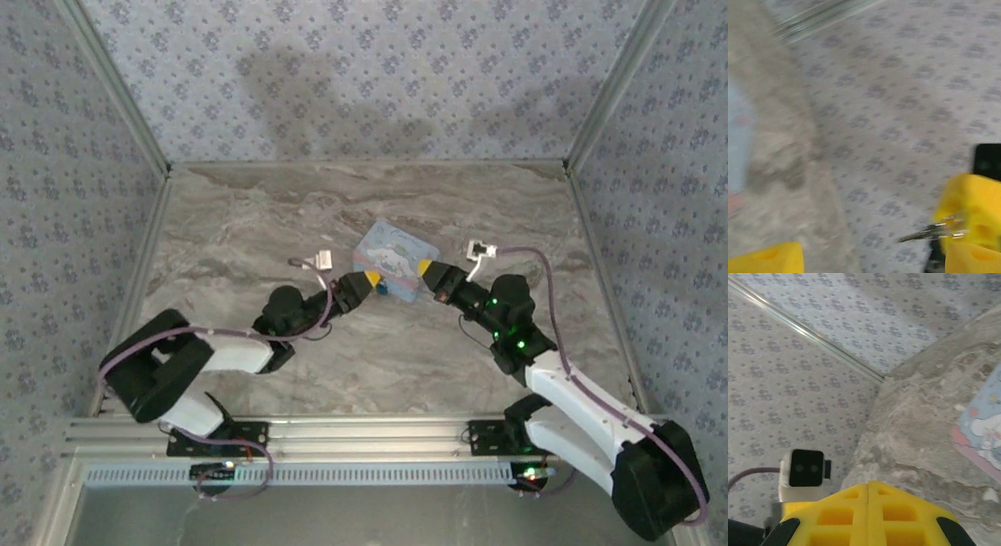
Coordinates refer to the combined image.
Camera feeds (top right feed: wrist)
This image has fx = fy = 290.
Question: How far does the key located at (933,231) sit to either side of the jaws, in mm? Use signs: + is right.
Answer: 40

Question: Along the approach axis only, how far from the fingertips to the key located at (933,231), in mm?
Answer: 79

